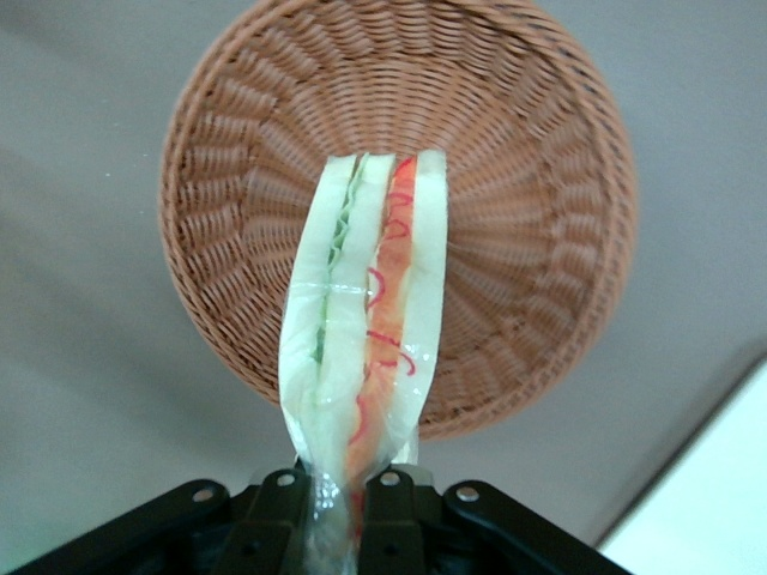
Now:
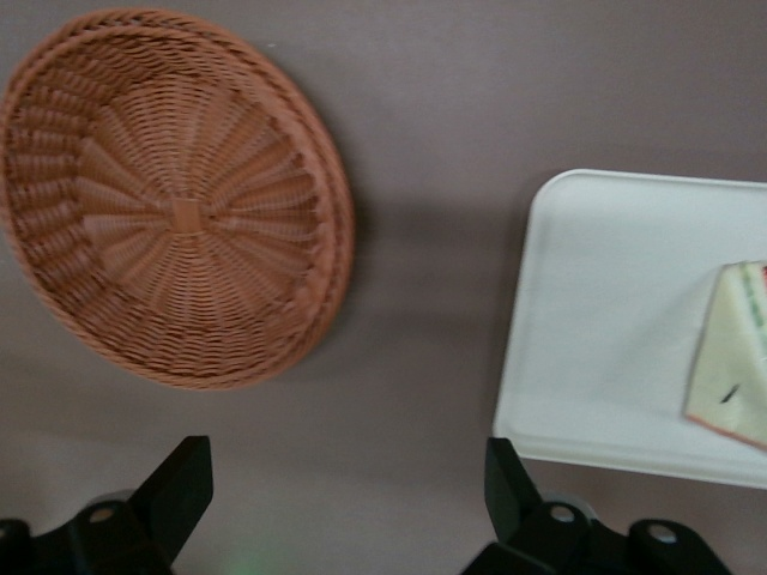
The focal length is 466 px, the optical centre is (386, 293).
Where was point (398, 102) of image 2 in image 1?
[683, 209]
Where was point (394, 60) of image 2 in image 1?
[705, 166]
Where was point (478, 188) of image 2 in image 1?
[711, 328]
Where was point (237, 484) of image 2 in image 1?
hidden
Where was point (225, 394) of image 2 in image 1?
hidden
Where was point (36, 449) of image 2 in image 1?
[41, 391]
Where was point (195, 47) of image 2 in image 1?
[541, 64]
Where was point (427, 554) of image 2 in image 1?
out of view
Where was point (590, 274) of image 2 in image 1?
out of view
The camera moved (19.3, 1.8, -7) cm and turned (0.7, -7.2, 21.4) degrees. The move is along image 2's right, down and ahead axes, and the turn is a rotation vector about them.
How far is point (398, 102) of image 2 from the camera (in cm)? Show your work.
Same point in image 1: (683, 209)
Lens distortion: small
Without the rotation = (683, 209) rotated by (-0.7, 7.2, -21.4) degrees = (713, 85)
Parallax in x = 713 - 398 = 315 px
Pixels from centre = 713 - 386 = 327 px
Depth = (focal length · move right - pixels from centre · move ahead) / parallax = (466 · 19.3 - 327 · (-7)) / 315 = (8993.8 - (-2289)) / 315 = 11282.8 / 315 = 35.8 cm
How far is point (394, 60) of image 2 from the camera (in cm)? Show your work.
Same point in image 1: (705, 166)
Lens distortion: small
Without the rotation = (705, 166) rotated by (-0.7, 7.2, -21.4) degrees = (719, 32)
Parallax in x = 719 - 394 = 325 px
Pixels from centre = 719 - 386 = 333 px
Depth = (focal length · move right - pixels from centre · move ahead) / parallax = (466 · 19.3 - 333 · (-7)) / 325 = (8993.8 - (-2331)) / 325 = 11324.8 / 325 = 34.8 cm
